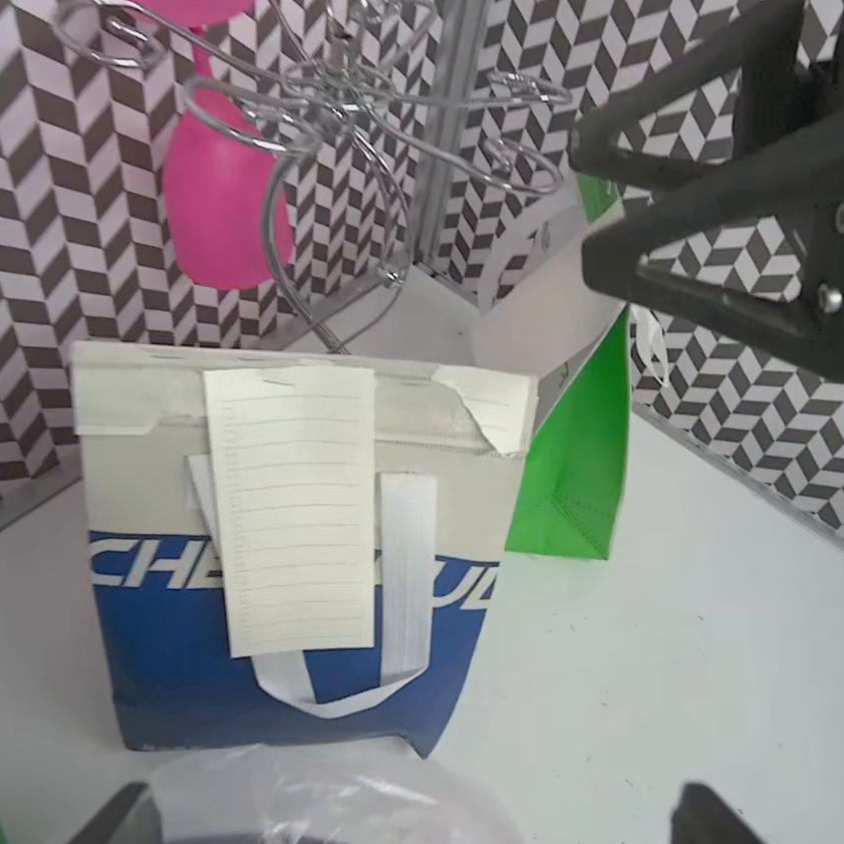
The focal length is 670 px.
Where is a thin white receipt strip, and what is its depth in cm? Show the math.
Pixel: (291, 418)
Opposite edges: (288, 368), (307, 648)
Apparent size = √((307 - 288)² + (648 - 368)²) = 281 px
Actual size ≈ 12.7 cm
Depth = focal length · actual size / apparent size = 670 · 12.7 / 281 = 30.3 cm
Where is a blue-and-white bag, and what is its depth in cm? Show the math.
Pixel: (452, 414)
Opposite edges: (89, 543), (498, 568)
Apparent size = √((498 - 89)² + (568 - 543)²) = 410 px
Actual size ≈ 18.9 cm
Depth = focal length · actual size / apparent size = 670 · 18.9 / 410 = 30.9 cm
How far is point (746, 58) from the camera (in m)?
0.220
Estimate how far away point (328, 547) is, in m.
0.296
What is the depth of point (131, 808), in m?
0.084
